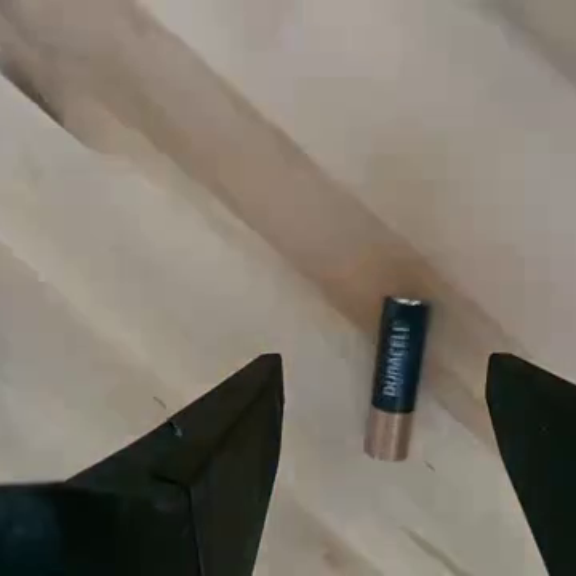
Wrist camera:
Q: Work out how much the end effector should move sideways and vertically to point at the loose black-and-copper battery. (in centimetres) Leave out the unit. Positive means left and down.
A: (-0.5, 2.5)
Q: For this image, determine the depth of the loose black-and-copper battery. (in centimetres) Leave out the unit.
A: 15.6
